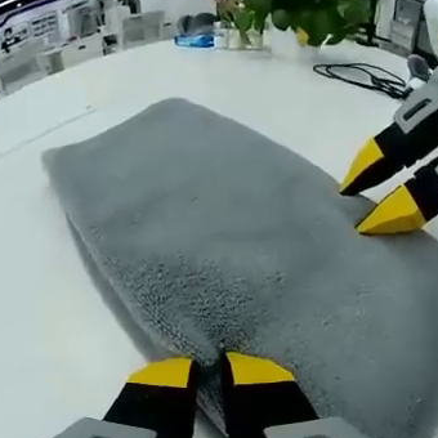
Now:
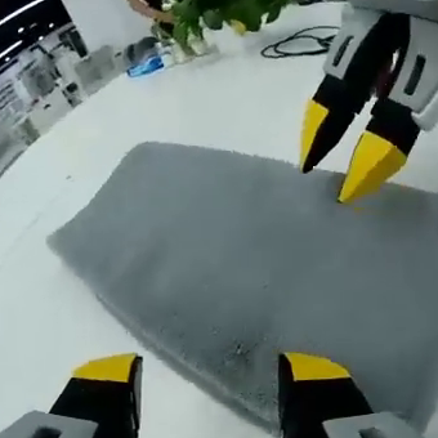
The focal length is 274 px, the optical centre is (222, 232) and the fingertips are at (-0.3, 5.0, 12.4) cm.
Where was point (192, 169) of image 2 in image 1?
[222, 136]
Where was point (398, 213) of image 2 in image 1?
[415, 262]
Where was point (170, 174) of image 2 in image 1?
[198, 133]
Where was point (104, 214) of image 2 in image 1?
[113, 151]
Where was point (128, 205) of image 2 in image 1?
[144, 146]
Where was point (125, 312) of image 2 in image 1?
[98, 249]
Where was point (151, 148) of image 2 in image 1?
[181, 105]
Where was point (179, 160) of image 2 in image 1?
[208, 125]
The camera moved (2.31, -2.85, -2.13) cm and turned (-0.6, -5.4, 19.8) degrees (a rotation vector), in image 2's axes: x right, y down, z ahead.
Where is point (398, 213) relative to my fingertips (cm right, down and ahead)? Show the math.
Same point in image 1: (415, 262)
Lens distortion: too large to triangulate
Depth by eye ≈ 17.2 cm
Right of the camera ≈ 13.0 cm
Down from the camera ≈ -1.4 cm
From the fingertips = (right, down, depth) - fingertips = (13.0, -1.4, 17.2) - (-0.3, 5.0, 12.4) = (13.3, -6.4, 4.8) cm
Is that point where the fingertips would close? no
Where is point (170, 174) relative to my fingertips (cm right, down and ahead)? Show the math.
Same point in image 1: (198, 133)
Lens distortion: small
Corrected for the turn = (198, 133) rotated by (0.6, 5.4, -19.8) degrees = (191, 140)
Parallax in y = 140 - 174 = -34 px
Pixels from centre = 140 - 232 = -92 px
Depth = (focal length × move down - pixels from centre × move ahead) / parallax = (274 × (-2.85) - (-92) × (-2.13)) / (-34) = (-780.9 - 195.96) / (-34) = -976.86 / (-34) = 28.7 cm
Right of the camera ≈ -5.6 cm
Down from the camera ≈ -6.3 cm
From the fingertips = (right, down, depth) - fingertips = (-5.6, -6.3, 28.7) - (-0.3, 5.0, 12.4) = (-5.3, -11.3, 16.3) cm
Is that point where the fingertips would close? no
